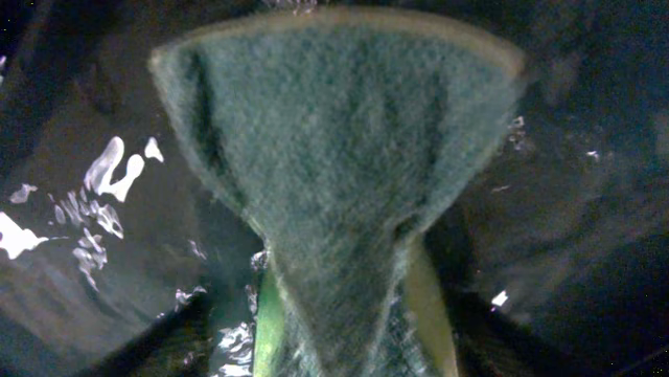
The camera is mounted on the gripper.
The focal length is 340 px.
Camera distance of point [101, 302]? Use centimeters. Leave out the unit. 9
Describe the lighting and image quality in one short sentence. The image is dim, grainy and slightly blurry, with bright glare spots on the dark background.
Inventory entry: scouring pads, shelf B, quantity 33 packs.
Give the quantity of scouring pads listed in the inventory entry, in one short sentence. The entry lists 33 packs of scouring pads.
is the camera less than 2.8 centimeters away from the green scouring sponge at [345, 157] no
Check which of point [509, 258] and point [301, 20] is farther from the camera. point [509, 258]
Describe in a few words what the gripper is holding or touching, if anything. A fuzzy grey-green, fan-shaped pad
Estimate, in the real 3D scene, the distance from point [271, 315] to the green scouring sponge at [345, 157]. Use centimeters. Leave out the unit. 4
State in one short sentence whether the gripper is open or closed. The gripper looks partly closed, pinching something between its fingers.
